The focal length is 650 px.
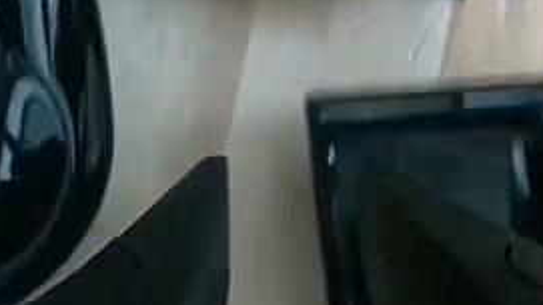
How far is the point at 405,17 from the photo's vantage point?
0.465ft

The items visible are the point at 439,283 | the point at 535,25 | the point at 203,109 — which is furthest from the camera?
the point at 535,25

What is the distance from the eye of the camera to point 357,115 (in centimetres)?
12.4

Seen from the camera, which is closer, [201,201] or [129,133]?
[201,201]

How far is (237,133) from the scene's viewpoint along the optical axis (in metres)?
0.129

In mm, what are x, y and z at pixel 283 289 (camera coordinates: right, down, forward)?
(2, 26, 130)

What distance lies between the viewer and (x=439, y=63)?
14.3cm

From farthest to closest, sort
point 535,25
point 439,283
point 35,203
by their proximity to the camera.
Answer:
1. point 535,25
2. point 35,203
3. point 439,283

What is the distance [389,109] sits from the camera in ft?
0.411

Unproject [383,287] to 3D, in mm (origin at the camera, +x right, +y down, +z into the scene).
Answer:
(16, 19, 95)

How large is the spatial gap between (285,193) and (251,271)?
0.054 ft

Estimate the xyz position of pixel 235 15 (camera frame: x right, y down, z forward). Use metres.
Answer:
(-0.007, -0.028, 0.131)

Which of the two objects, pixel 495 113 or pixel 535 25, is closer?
pixel 495 113

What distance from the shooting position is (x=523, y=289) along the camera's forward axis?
0.219ft

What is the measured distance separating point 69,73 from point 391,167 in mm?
62

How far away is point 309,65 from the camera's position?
135mm

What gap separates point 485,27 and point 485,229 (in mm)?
80

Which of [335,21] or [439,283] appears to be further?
[335,21]

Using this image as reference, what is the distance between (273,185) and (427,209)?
0.161 ft

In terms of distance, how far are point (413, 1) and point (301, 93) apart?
0.034m

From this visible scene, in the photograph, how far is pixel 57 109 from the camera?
0.107 metres

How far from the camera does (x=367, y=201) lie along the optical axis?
0.327 ft

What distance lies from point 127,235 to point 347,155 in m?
0.059
